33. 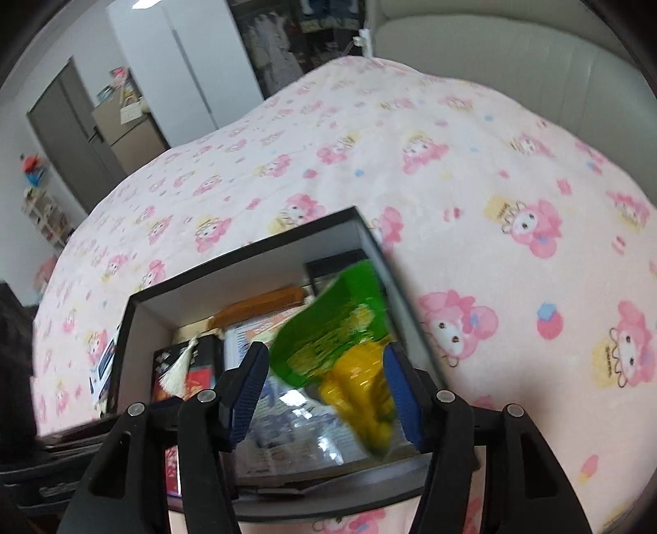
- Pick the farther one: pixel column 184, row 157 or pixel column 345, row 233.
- Pixel column 184, row 157
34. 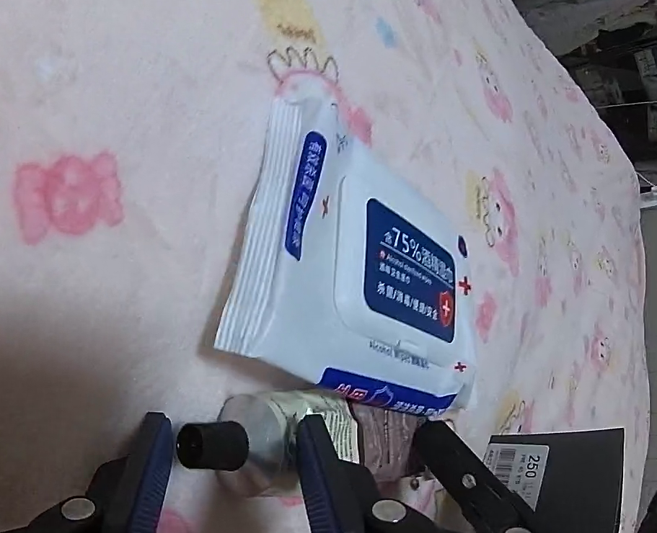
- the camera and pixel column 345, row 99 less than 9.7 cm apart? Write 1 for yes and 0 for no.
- 0
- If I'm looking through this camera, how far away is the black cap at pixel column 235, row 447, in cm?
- 10.2 cm
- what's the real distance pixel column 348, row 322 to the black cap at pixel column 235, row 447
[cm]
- 5.8 cm
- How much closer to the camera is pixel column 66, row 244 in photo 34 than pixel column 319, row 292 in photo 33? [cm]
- 16.2 cm
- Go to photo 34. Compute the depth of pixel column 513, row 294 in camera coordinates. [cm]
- 32.1 cm
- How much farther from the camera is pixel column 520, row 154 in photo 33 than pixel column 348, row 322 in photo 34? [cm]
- 11.2 cm
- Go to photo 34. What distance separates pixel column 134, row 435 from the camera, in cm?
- 9.4 cm
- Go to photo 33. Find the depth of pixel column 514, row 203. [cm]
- 22.4 cm
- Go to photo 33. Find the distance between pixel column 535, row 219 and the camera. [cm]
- 19.9 cm
